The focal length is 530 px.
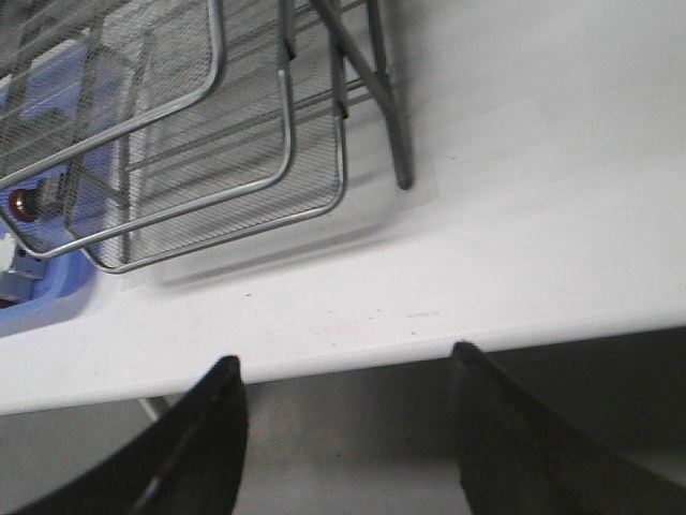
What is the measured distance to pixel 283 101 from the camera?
28.9cm

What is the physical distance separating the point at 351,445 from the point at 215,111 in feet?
3.015

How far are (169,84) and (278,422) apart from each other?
3.801 ft

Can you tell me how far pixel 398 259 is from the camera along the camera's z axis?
35.8cm

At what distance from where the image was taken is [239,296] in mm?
419

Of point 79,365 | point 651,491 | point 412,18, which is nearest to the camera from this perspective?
point 651,491

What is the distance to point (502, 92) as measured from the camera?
361mm

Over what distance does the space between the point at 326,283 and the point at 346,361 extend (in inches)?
2.27

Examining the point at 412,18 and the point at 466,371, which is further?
the point at 412,18

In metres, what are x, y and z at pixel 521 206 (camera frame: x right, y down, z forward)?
(0.112, -0.024, 0.327)

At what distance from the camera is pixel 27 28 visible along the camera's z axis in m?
0.406

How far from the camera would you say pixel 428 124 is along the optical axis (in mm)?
382

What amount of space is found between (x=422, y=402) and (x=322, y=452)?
274 millimetres

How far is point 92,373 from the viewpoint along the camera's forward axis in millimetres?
473

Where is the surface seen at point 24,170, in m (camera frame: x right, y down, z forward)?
(-0.195, -0.046, 0.330)

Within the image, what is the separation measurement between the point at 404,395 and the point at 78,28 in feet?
3.233

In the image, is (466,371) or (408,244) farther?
(408,244)

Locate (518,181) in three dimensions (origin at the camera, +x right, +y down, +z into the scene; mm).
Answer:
(113, -40, 334)

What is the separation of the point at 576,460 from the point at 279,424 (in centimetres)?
131.7

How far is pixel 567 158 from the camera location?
1.060 feet

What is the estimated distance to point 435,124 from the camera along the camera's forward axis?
1.243 feet

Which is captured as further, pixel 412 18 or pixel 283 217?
pixel 412 18

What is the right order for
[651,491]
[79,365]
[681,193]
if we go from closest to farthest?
[651,491], [681,193], [79,365]
